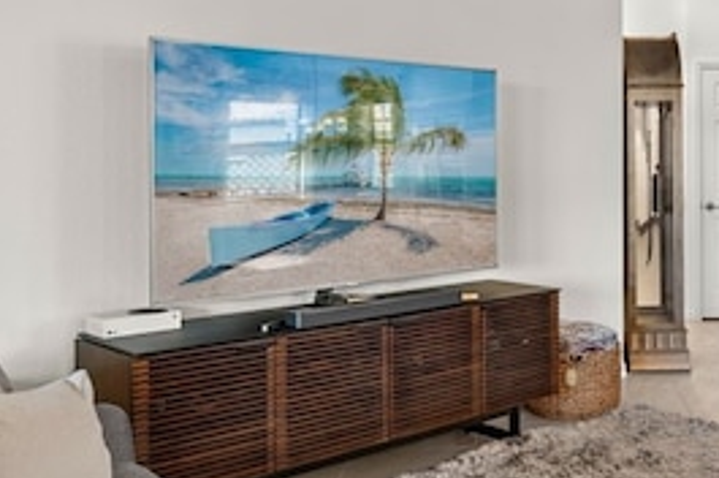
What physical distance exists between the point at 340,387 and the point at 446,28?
1.79 metres

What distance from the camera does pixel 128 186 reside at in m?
3.63

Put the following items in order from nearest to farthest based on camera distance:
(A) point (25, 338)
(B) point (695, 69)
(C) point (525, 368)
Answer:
(A) point (25, 338)
(C) point (525, 368)
(B) point (695, 69)

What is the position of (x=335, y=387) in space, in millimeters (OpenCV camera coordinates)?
(-71, 542, 3617)

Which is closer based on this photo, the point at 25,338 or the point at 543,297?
the point at 25,338

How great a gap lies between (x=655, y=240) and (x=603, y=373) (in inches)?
58.9

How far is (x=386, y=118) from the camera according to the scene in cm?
406

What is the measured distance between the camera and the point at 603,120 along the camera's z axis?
5069 mm

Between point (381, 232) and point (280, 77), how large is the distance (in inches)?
31.1

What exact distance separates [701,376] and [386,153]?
2.45 m

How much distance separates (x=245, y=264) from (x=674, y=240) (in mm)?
3006

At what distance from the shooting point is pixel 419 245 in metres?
4.20

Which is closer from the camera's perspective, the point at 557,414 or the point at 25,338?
the point at 25,338

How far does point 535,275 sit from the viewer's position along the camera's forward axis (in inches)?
191

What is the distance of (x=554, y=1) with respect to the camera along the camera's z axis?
4808 millimetres

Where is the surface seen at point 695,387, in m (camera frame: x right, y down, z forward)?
(1.84, 0.82, 4.95)

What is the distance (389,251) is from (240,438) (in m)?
1.07

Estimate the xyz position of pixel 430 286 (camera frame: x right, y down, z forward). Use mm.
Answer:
(335, 215, 4359)

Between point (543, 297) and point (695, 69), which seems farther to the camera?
point (695, 69)

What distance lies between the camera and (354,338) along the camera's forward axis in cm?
366

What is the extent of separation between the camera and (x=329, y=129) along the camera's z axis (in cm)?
390

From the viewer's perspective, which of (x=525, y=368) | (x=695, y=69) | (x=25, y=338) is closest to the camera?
(x=25, y=338)

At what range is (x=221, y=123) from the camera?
3.62 metres
